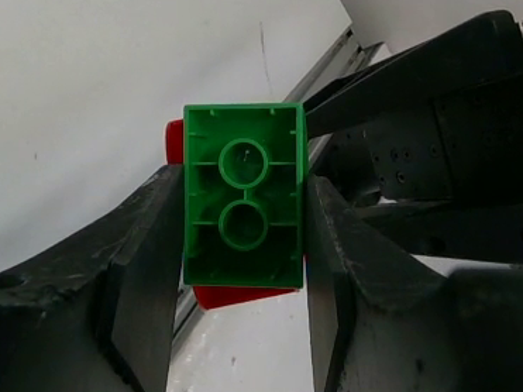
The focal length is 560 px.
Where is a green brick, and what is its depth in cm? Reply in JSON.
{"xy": [245, 151], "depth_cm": 14.6}
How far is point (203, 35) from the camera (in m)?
0.56
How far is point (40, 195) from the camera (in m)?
0.37
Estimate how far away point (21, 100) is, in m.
0.39
